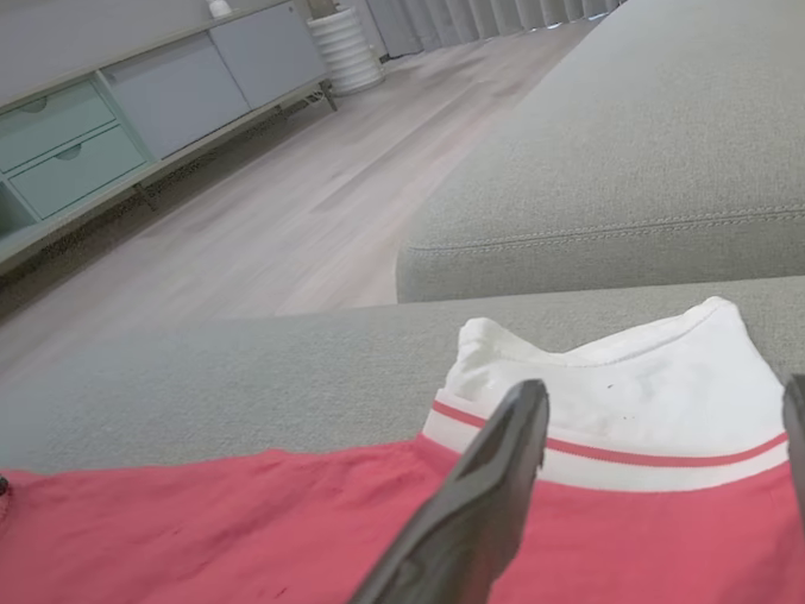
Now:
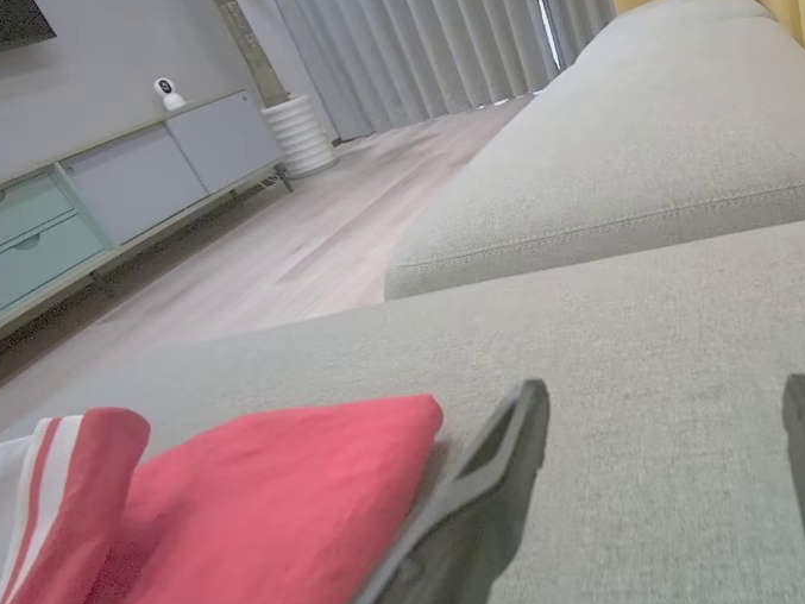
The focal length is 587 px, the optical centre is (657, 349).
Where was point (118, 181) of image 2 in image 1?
[160, 92]
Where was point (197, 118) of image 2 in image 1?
[242, 28]
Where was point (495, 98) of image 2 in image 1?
[548, 21]
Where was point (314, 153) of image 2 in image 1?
[361, 70]
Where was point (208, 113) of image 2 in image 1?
[253, 23]
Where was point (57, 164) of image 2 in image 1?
[99, 72]
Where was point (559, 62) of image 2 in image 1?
out of view
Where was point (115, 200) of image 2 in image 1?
[157, 112]
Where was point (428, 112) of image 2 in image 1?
[479, 32]
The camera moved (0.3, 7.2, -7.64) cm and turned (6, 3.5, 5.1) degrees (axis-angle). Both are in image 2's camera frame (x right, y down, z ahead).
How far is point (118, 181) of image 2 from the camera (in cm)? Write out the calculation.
Same point in image 1: (160, 92)
Lens distortion: too large to triangulate
Estimated depth ≈ 202.8 cm
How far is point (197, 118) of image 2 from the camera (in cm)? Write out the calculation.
Same point in image 1: (242, 28)
Lens distortion: too large to triangulate
Estimated depth ≈ 238.4 cm
